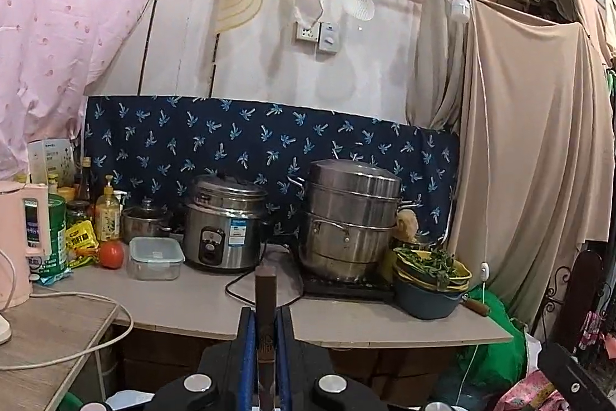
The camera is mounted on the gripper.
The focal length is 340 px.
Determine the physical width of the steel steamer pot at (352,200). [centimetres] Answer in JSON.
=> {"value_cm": 26.8}
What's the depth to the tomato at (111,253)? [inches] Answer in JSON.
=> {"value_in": 35.2}
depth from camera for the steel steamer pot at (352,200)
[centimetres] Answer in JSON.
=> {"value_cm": 87.9}
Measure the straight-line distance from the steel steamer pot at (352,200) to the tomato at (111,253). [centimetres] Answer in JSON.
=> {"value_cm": 67.7}
